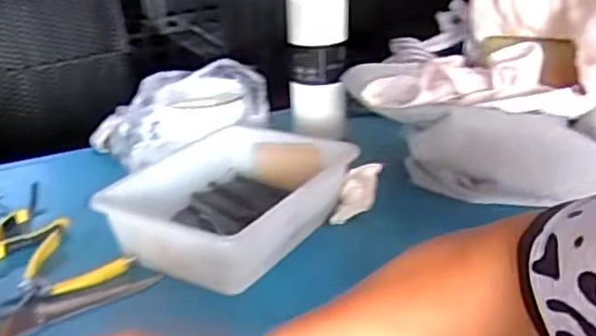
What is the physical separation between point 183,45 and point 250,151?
1.099m

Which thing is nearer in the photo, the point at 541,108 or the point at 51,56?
the point at 541,108

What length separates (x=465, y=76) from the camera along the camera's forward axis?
0.843 metres

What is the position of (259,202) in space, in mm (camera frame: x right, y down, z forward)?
(-49, 43, 771)

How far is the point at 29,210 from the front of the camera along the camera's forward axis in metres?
0.806

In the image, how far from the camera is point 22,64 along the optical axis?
71.09 inches

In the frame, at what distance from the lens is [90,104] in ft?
6.364

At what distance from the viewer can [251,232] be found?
62.5cm

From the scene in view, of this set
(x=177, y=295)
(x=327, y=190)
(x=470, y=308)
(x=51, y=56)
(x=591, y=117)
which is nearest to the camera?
(x=470, y=308)

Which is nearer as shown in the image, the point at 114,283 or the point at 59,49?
the point at 114,283

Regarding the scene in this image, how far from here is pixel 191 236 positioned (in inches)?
23.99

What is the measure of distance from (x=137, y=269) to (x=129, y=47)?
146.7 cm

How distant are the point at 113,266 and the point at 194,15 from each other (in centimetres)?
145.0

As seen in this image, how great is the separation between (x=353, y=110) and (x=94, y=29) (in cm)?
120.8

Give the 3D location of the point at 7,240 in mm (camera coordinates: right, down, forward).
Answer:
(-347, 86, 718)

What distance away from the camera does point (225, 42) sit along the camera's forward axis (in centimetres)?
184.7

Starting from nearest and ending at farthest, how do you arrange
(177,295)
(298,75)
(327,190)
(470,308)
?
(470,308)
(177,295)
(327,190)
(298,75)

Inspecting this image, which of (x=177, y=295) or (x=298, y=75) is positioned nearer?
(x=177, y=295)

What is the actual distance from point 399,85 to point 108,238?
0.426 m

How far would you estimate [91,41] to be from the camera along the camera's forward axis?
6.471 ft

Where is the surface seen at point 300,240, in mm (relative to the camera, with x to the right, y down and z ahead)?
(0, 82, 712)

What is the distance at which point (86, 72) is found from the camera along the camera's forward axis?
186.1 centimetres

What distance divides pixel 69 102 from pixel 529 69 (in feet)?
4.880
